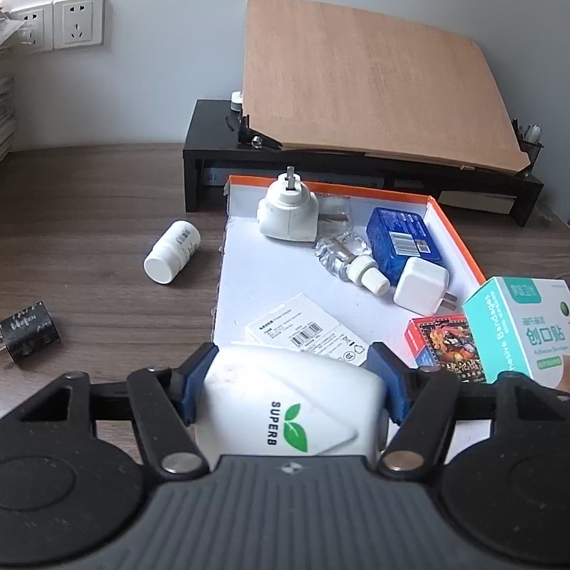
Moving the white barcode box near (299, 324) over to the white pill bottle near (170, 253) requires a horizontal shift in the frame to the left.
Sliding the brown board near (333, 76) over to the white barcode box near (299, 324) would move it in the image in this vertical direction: down.
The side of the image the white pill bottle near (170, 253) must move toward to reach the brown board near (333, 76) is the right.
